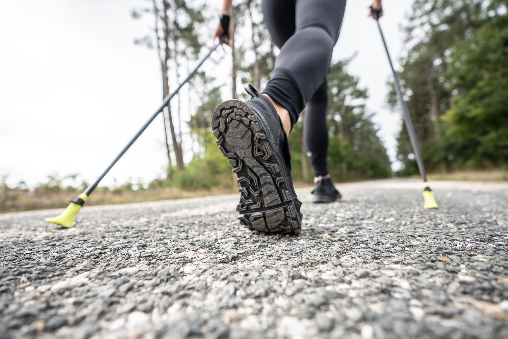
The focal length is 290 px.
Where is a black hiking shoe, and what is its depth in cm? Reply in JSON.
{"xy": [258, 163], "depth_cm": 44.6}
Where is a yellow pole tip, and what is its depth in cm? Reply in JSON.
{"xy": [66, 216], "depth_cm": 62.1}
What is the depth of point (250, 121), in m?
0.436
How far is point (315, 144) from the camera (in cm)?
84.5
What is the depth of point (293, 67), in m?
0.511
